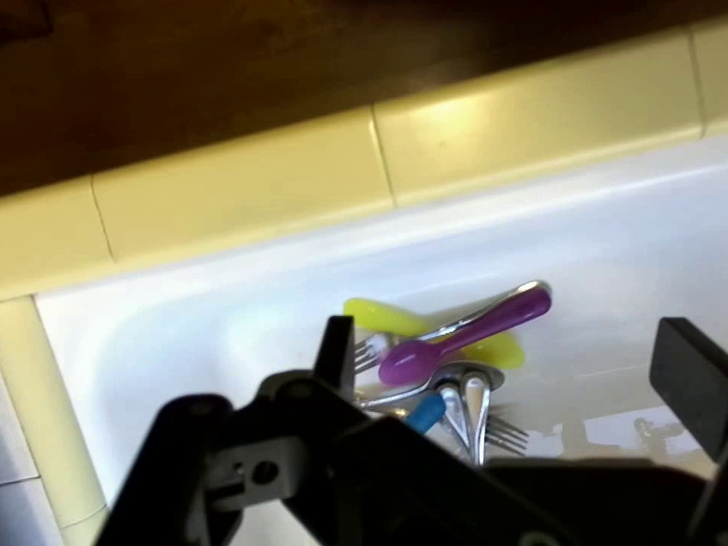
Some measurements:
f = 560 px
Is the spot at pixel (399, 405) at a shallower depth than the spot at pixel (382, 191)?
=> No.
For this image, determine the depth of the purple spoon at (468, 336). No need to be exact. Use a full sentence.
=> The estimated depth of the purple spoon at (468, 336) from the camera is 18 inches.
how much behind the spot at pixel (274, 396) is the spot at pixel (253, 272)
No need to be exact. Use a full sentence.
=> Depth-wise, the spot at pixel (253, 272) exceeds the spot at pixel (274, 396) by 9 inches.
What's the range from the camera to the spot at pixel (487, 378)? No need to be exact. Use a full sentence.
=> From the viewpoint of this photo, the spot at pixel (487, 378) is 19 inches away.
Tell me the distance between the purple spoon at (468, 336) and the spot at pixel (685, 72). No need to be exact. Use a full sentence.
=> Measured point to point, the purple spoon at (468, 336) and the spot at pixel (685, 72) are 11 inches apart.
